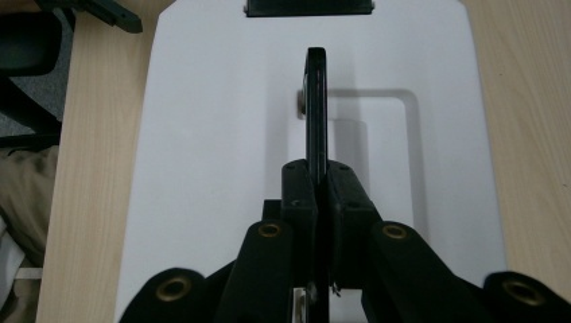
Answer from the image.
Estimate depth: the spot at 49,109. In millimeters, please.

Maybe 1029 millimeters.

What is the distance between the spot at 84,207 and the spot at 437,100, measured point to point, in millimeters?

Around 322 millimeters, point to point.

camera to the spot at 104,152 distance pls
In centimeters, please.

30.3 centimeters.

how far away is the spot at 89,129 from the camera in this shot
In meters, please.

0.308 meters or so.

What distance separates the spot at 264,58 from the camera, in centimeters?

The spot at 264,58 sits about 15.3 centimeters away.

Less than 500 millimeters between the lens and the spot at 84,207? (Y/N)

Y

